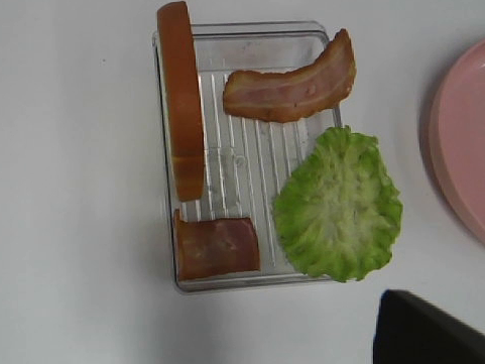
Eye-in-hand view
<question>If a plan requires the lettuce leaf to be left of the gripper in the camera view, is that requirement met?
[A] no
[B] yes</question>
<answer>[A]</answer>
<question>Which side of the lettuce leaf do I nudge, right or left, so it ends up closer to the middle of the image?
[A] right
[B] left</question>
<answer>[A]</answer>
